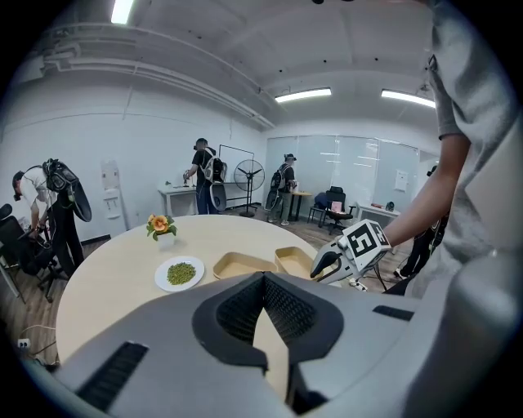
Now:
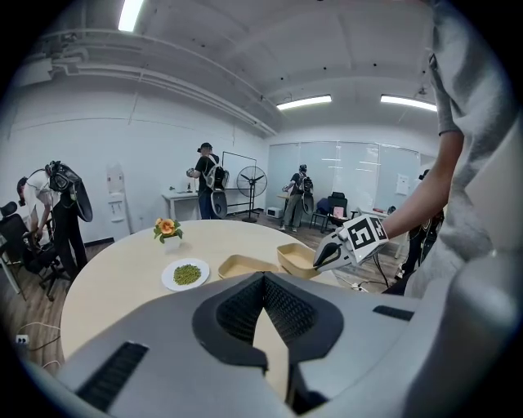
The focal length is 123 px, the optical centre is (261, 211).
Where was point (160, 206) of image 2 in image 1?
[156, 201]
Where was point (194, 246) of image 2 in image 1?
[189, 242]
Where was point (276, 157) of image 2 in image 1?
[274, 150]
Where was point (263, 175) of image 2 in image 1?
[261, 168]
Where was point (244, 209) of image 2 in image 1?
[242, 203]
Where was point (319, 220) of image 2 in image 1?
[317, 214]
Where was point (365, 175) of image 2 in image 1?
[364, 171]
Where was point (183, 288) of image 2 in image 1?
[178, 288]
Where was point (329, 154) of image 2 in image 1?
[328, 148]
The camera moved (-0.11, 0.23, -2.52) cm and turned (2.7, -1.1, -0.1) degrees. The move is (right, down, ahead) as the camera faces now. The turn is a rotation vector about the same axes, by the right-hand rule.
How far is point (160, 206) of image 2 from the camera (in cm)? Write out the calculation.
Match in image 1: (156, 201)
Lens distortion: too large to triangulate
Depth ≈ 210.1 cm
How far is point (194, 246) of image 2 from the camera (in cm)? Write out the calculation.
Match in image 1: (189, 242)
Lens distortion: too large to triangulate
Depth ≈ 51.5 cm
